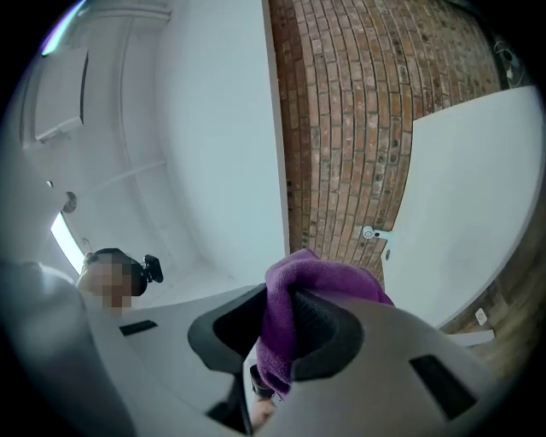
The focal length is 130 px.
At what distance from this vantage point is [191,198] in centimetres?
133.3

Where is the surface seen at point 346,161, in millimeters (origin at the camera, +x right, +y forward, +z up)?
(373, 599, 315)

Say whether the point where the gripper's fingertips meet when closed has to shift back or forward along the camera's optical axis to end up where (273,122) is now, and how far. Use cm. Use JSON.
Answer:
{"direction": "forward", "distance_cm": 44.4}

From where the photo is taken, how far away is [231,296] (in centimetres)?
7.6

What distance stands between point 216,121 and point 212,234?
1201 millimetres

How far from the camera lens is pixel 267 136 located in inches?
23.75

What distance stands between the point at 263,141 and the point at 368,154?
1.812 feet

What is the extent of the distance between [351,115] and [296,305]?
78.5 cm

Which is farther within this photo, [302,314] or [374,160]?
[374,160]

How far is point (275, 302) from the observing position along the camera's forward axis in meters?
0.093

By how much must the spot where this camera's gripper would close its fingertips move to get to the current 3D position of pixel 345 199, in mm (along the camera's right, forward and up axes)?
(414, 589, 180)

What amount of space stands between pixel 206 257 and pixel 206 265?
5.54 inches

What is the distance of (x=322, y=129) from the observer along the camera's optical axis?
57.9 cm

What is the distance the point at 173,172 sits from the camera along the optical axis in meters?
1.321

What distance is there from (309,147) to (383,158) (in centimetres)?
40.0

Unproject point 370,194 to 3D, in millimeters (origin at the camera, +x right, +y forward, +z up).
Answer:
(517, 608, 147)

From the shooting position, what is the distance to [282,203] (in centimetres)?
79.3

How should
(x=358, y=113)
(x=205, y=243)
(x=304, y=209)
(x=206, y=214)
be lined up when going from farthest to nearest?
(x=205, y=243) > (x=206, y=214) > (x=304, y=209) > (x=358, y=113)

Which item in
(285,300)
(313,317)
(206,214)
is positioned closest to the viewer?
(313,317)

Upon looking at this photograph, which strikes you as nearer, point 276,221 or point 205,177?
point 276,221

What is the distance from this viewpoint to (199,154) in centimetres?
92.5

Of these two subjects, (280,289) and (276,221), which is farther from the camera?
(276,221)

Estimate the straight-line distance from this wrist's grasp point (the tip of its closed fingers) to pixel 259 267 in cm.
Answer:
123.6

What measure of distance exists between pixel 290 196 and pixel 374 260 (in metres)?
0.757

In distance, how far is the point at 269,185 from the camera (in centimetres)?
74.6

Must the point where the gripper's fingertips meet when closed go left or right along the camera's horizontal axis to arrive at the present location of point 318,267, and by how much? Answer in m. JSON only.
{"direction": "right", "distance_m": 0.041}

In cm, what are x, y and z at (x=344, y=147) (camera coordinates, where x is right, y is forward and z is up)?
(35.2, 57.1, 38.4)
